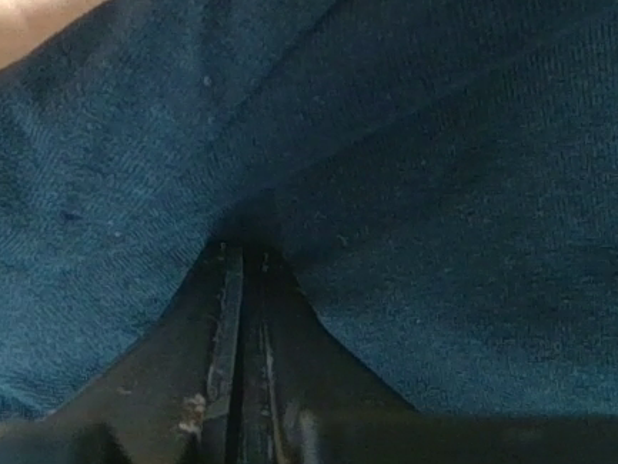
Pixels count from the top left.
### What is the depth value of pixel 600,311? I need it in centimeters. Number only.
13.7

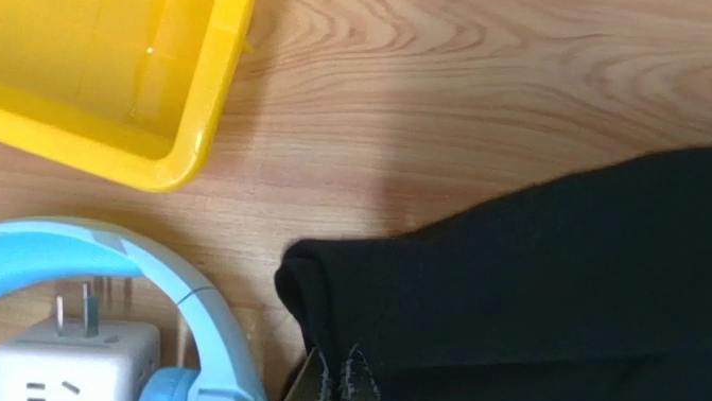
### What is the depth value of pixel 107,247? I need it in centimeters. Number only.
27.1

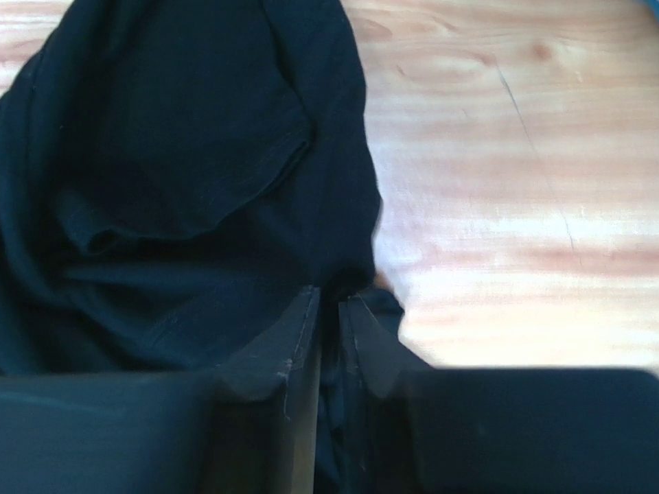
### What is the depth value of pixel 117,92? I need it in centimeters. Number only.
21.4

